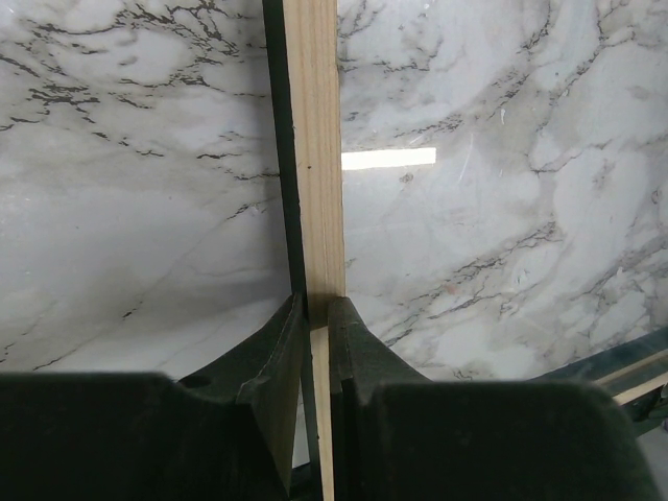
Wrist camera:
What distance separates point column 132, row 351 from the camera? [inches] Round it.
~6 inches
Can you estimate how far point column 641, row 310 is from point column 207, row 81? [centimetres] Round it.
~34 centimetres
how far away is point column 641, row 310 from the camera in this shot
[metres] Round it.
~0.30 metres
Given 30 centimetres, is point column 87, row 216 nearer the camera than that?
Yes
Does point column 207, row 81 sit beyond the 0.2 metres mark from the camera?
No
